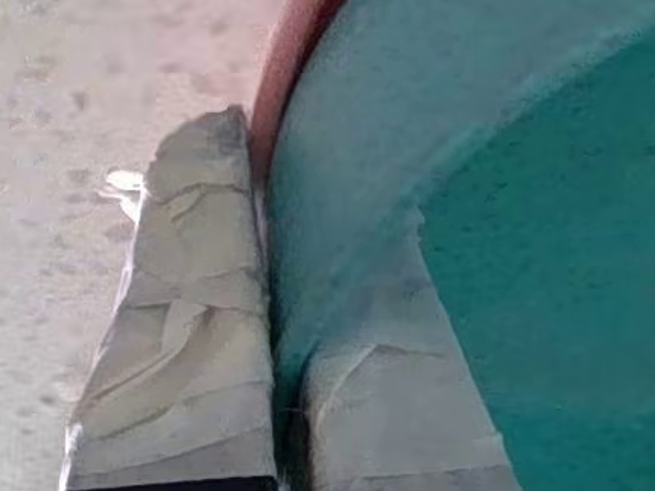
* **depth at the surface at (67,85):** 152 mm
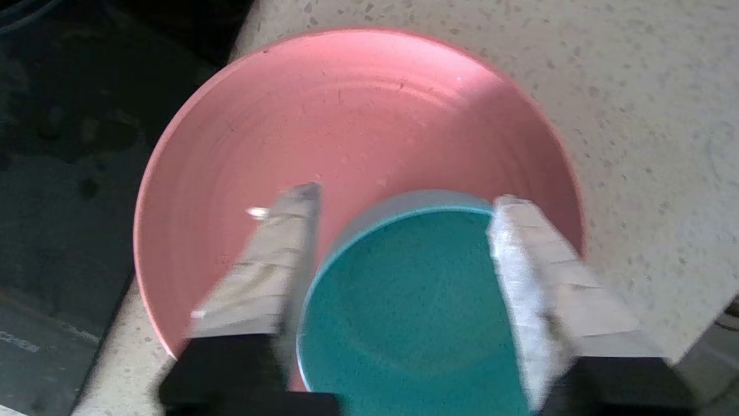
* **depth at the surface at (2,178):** 194 mm
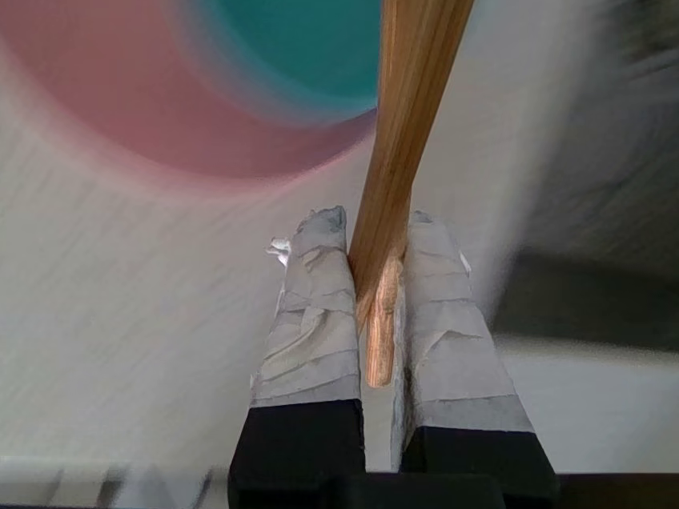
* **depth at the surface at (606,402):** 388 mm
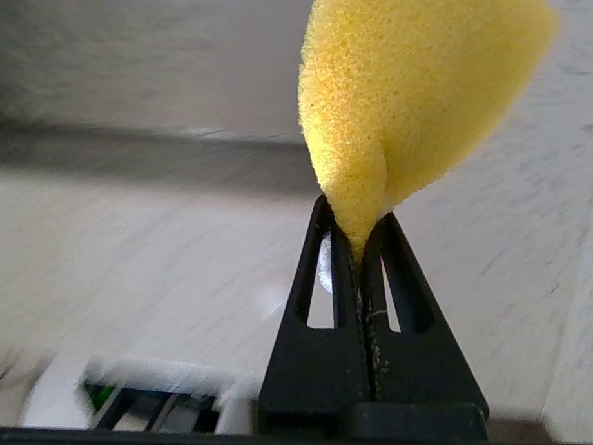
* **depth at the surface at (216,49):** 364 mm
